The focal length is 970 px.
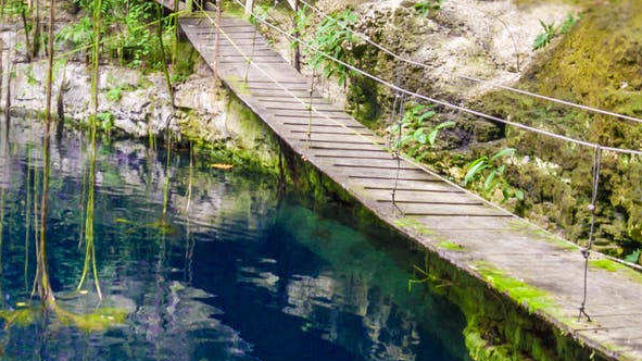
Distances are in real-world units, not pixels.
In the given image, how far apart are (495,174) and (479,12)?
1.92 m

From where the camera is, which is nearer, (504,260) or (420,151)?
(504,260)

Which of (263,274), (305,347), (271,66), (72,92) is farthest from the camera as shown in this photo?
(72,92)

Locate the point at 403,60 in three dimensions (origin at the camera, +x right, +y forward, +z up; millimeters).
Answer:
(699, 8209, 1019)

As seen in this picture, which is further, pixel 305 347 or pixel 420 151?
pixel 420 151

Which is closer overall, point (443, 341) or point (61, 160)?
point (443, 341)

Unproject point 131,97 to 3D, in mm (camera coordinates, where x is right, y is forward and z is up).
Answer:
(-2453, 12551, 1081)

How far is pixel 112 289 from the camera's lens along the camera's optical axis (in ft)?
24.1

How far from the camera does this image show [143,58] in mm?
12841

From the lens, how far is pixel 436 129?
8.16 metres

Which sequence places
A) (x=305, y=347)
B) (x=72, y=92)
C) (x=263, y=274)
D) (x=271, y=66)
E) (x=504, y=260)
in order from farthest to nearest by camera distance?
(x=72, y=92) > (x=271, y=66) > (x=263, y=274) > (x=305, y=347) > (x=504, y=260)

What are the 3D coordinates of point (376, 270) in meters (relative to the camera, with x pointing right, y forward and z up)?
(0.47, 8.29, -0.76)

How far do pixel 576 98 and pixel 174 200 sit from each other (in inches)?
194

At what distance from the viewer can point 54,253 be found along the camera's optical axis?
318 inches

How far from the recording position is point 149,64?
12751 millimetres

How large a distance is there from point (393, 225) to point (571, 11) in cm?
268

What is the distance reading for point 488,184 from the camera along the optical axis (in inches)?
292

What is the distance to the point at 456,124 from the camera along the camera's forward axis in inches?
324

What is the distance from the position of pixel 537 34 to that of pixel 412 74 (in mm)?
1276

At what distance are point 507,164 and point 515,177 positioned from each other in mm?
130

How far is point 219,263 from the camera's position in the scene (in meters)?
8.18

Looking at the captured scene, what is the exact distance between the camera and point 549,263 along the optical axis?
17.9ft

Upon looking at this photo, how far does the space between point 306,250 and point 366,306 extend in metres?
1.38
